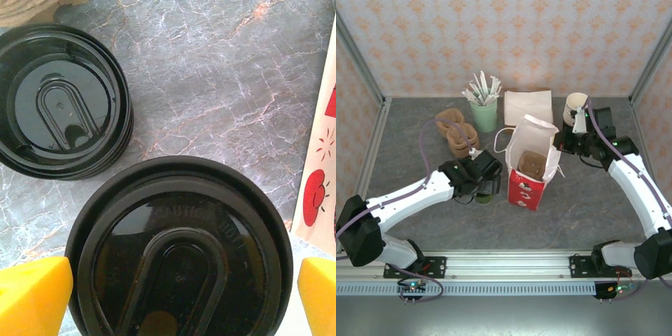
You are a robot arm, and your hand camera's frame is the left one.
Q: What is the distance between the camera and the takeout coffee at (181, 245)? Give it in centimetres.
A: 9.3 cm
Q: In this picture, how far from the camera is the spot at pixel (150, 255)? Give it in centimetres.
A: 9.1 cm
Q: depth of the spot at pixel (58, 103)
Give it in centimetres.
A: 17.6 cm
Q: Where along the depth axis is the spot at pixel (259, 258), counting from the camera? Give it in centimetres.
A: 9.4 cm
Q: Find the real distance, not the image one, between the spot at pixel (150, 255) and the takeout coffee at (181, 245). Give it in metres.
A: 0.011 m
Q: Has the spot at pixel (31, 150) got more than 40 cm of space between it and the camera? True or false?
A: False
